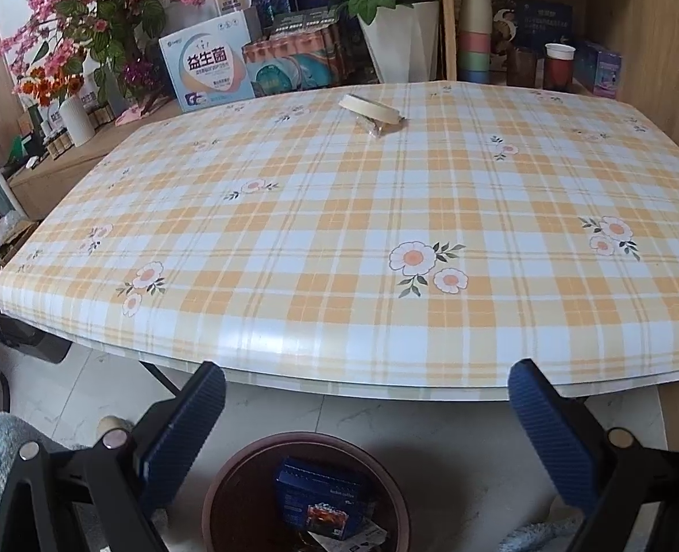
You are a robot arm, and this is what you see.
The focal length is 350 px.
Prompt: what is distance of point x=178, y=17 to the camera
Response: 88.0 cm.

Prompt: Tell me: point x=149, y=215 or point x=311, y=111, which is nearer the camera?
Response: Point x=149, y=215.

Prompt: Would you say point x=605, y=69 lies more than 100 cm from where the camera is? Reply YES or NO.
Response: NO.

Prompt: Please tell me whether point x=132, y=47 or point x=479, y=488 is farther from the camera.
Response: Point x=132, y=47.

